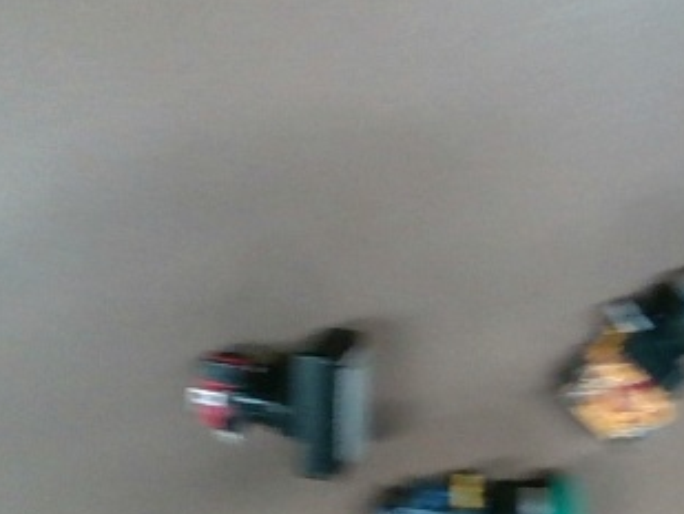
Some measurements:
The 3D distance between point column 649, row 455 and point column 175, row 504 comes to 19.6 cm.
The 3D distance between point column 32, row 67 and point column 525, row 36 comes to 17.8 cm.
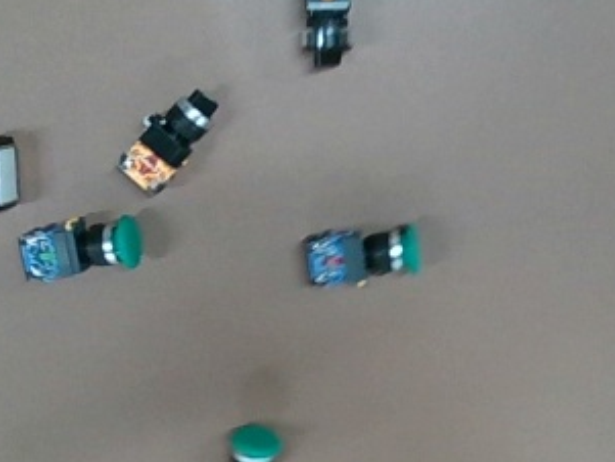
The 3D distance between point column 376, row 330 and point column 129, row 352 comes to 18.8 cm.
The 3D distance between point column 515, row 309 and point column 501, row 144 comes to 12.7 cm.
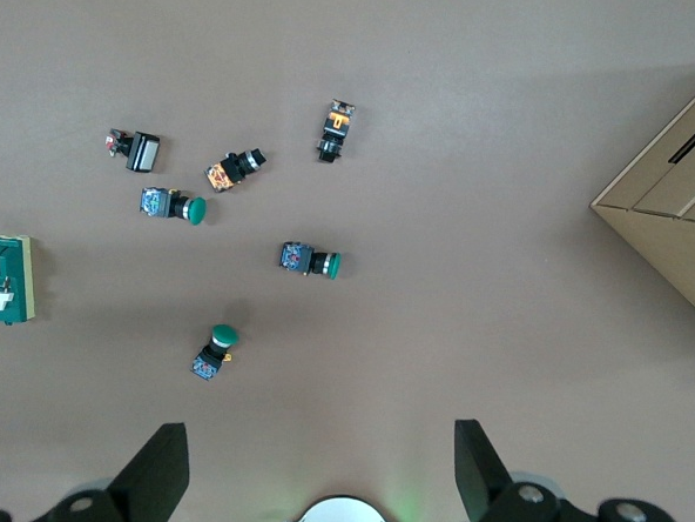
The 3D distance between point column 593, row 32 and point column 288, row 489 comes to 78.7 cm.
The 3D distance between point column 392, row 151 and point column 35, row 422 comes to 68.8 cm.
